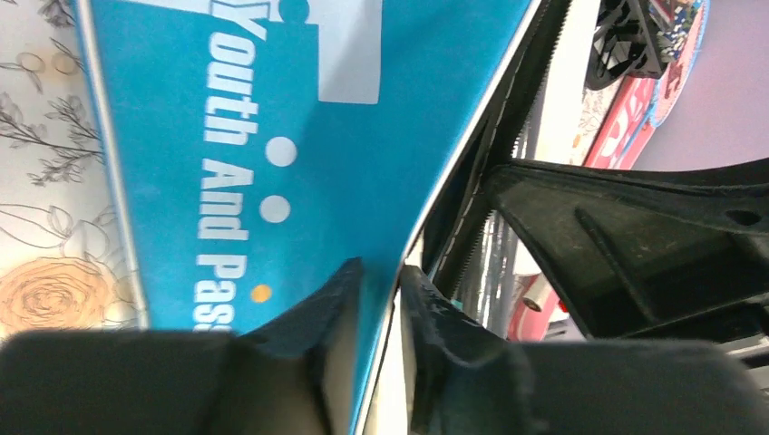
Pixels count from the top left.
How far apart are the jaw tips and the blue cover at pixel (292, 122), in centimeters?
6.7 cm.

